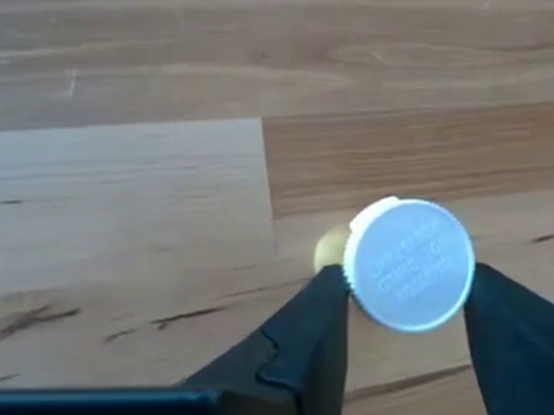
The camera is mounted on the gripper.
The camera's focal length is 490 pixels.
1. how far away is the surface at (429,15) from the camera in this shot
Round it.
17 cm
2. depth of the surface at (391,174)
Round it.
16 cm
3. Give me the direct distance from the surface at (40,189) to the surface at (189,254). Round it.
4 cm
4. What's the depth of the surface at (369,395) in this frame? Round it.
16 cm
5. What's the depth of the surface at (335,120) in this frame? Round it.
16 cm
